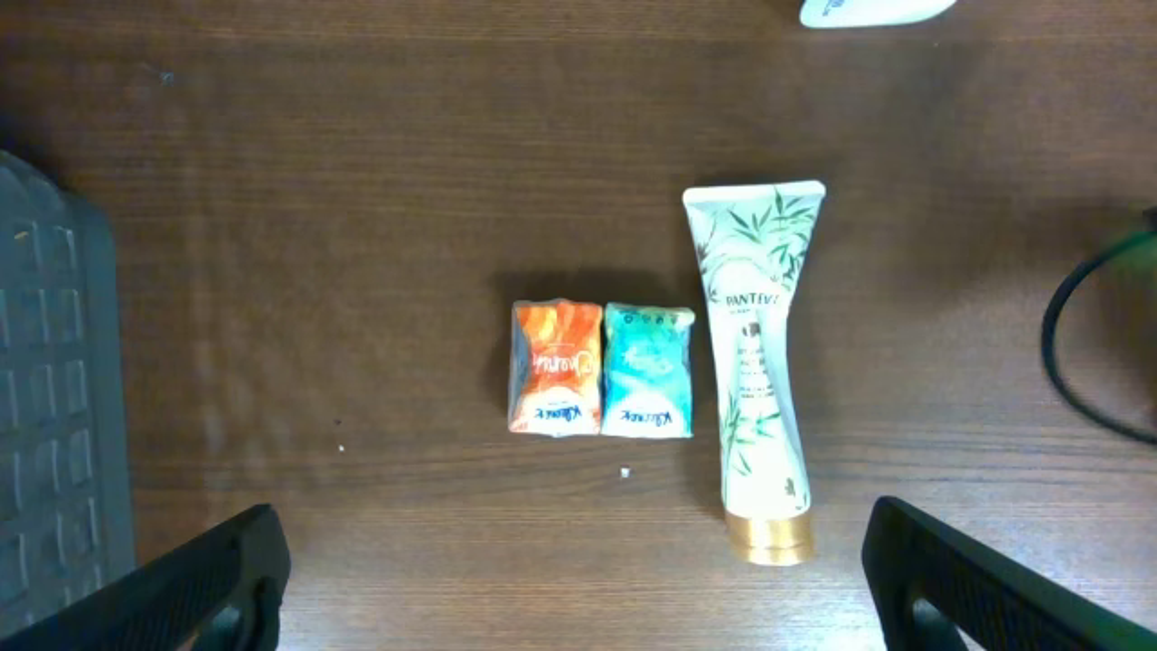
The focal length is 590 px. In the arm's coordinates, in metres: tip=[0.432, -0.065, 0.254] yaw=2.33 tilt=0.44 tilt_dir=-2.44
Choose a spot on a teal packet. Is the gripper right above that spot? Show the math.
Teal packet: pixel (648, 331)
Where the gripper would land: (567, 379)
Gap right in the picture ≈ 0.044 m
Gap up in the picture ≈ 0.027 m
Picture right, in the arm's axes = (cos(yaw), sin(yaw)) = (cos(2.33), sin(2.33)) = (-0.688, 0.725)
Picture up, in the arm's axes = (-sin(yaw), cos(yaw)) = (-0.725, -0.688)
Move = gap right × picture right + gap up × picture up = 0.044 × (-0.688, 0.725) + 0.027 × (-0.725, -0.688) = (-0.050, 0.013) m
Goal = tip + move = (0.432, -0.065) + (-0.050, 0.013) = (0.382, -0.052) m
Distance to move = √((-0.050)² + 0.013²) = 0.052 m
Lined up (within 0.02 m)? 0.052 ≥ 0.02, so no
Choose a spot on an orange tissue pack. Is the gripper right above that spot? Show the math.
Orange tissue pack: pixel (555, 346)
Where the gripper would land: (567, 379)
Gap right in the picture ≈ -0.007 m
Gap up in the picture ≈ 0.019 m
Picture right, in the arm's axes = (cos(yaw), sin(yaw)) = (cos(2.33), sin(2.33)) = (-0.688, 0.725)
Picture up, in the arm's axes = (-sin(yaw), cos(yaw)) = (-0.725, -0.688)
Move = gap right × picture right + gap up × picture up = -0.007 × (-0.688, 0.725) + 0.019 × (-0.725, -0.688) = (-0.009, -0.018) m
Goal = tip + move = (0.432, -0.065) + (-0.009, -0.018) = (0.423, -0.083) m
Distance to move = √((-0.009)² + (-0.018)²) = 0.02012 m
Lined up (within 0.02 m)? 0.02012 ≥ 0.02, so no
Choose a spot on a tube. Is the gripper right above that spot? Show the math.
Tube: pixel (752, 219)
Where the gripper would land: (567, 379)
Gap right in the picture ≈ 0.102 m
Gap up in the picture ≈ 0.090 m
Picture right, in the arm's axes = (cos(yaw), sin(yaw)) = (cos(2.33), sin(2.33)) = (-0.688, 0.725)
Picture up, in the arm's axes = (-sin(yaw), cos(yaw)) = (-0.725, -0.688)
Move = gap right × picture right + gap up × picture up = 0.102 × (-0.688, 0.725) + 0.090 × (-0.725, -0.688) = (-0.135, 0.012) m
Goal = tip + move = (0.432, -0.065) + (-0.135, 0.012) = (0.297, -0.053) m
Distance to move = √((-0.135)² + 0.012²) = 0.136 m
Lined up (within 0.02 m)? 0.136 ≥ 0.02, so no
